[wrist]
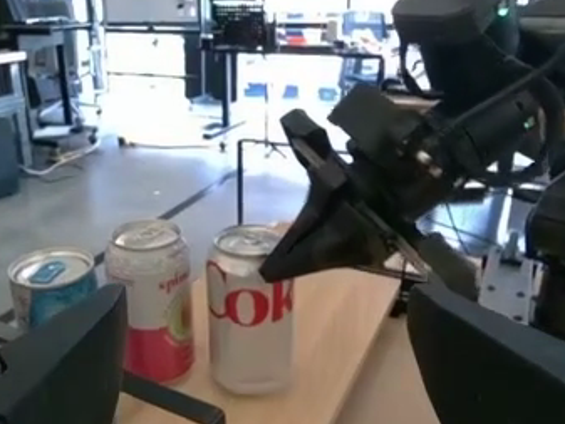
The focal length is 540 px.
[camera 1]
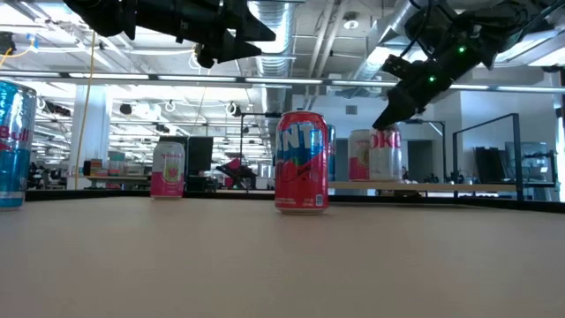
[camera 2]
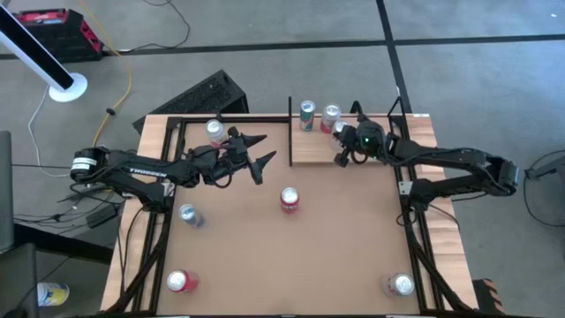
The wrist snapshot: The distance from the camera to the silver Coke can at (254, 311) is 37.6 cm.
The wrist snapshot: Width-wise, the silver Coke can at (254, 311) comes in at 5.9 cm.
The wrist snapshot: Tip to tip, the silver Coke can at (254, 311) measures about 12.9 cm.
